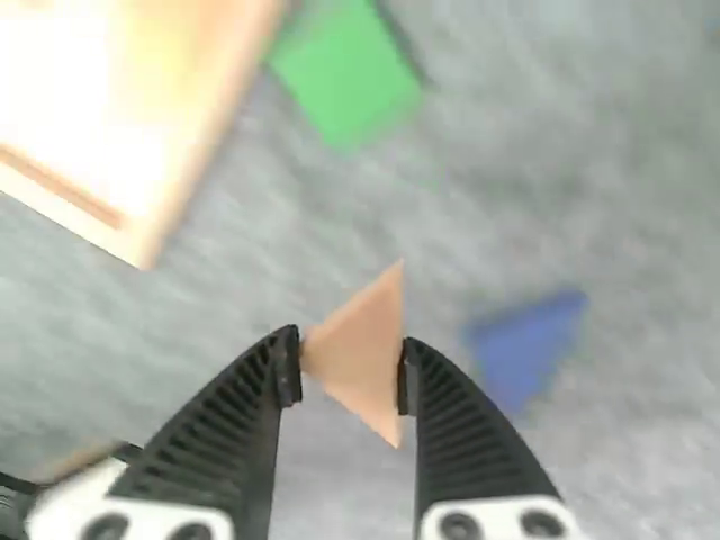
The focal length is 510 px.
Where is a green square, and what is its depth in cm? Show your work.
Pixel: (341, 64)
Endpoints: (313, 21), (379, 128)
Apparent size = sqrt((379 - 313)**2 + (128 - 21)**2) = 126 px
Real size ~ 3.9 cm
Distance from the camera = focal length * real size / apparent size = 510 * 3.9 / 126 = 15.8 cm
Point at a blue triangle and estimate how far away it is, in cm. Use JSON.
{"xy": [519, 348], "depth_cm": 20.8}
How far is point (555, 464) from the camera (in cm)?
23.7
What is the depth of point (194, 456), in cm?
8.7
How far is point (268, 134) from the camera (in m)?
0.18
